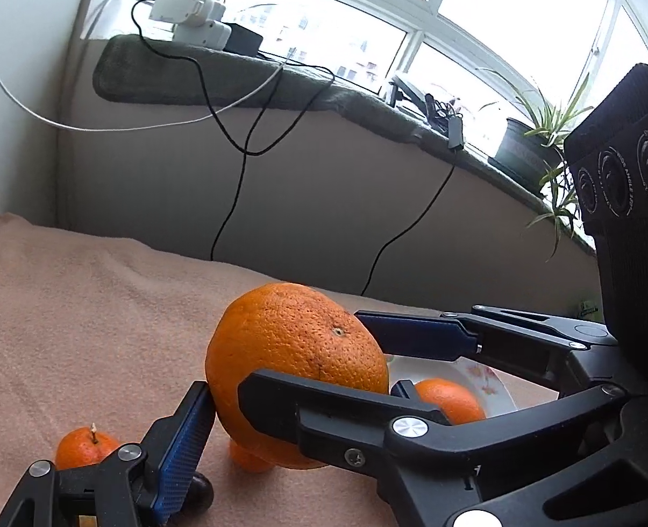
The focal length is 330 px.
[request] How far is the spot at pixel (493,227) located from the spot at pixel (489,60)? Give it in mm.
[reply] 954 mm
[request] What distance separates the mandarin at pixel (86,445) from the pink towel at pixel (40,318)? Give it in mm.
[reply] 125 mm
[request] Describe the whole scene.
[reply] Black gripper fingers surround a large orange fruit, with smaller orange fruits nearby and one of them on a white plate. Behind them, cables hang down from a window ledge that also holds a potted plant. Bright daylight comes in through the windows.
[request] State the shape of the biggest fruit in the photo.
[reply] Round, roughly spherical
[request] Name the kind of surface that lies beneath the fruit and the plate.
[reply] A soft, pinkish fabric
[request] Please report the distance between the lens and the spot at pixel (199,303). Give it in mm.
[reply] 259 mm
